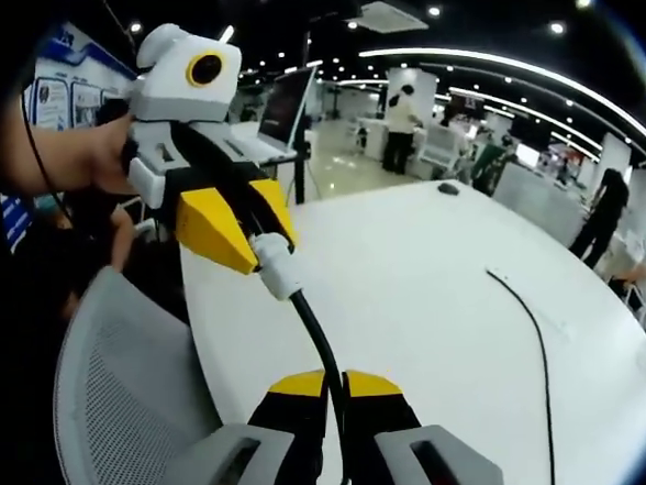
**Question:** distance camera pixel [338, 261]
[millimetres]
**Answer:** around 444 mm

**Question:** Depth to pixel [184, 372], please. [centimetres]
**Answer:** around 23.0 cm

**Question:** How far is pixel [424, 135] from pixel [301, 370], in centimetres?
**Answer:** around 350.3 cm

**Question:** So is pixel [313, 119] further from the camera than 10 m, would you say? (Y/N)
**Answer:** N

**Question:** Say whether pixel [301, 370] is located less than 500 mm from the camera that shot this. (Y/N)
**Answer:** Y

